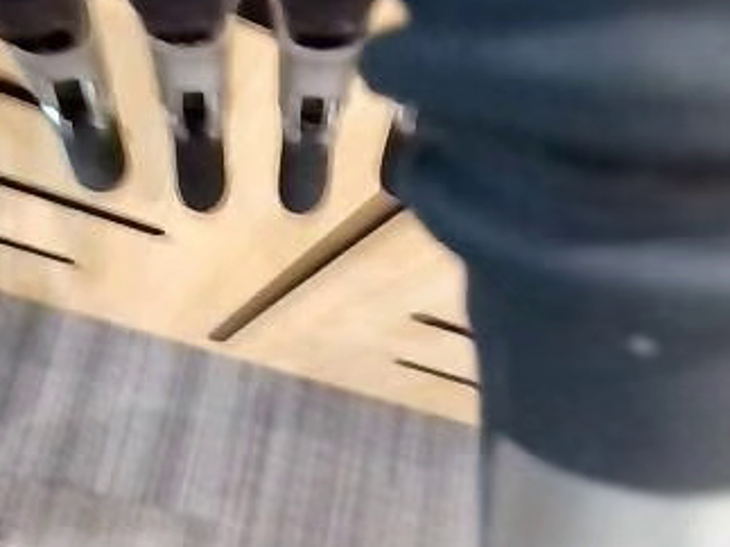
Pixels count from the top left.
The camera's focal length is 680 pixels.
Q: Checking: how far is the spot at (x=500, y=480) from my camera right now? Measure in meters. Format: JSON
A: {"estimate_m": 0.087}
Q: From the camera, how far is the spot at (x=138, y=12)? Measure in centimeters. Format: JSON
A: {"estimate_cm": 11.3}
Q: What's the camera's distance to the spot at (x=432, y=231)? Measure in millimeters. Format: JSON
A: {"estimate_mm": 78}
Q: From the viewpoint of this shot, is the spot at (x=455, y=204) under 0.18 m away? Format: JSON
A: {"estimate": true}
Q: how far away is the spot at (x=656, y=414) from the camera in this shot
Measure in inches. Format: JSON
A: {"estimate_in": 2.8}
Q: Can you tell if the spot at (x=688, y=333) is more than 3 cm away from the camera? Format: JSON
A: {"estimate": true}
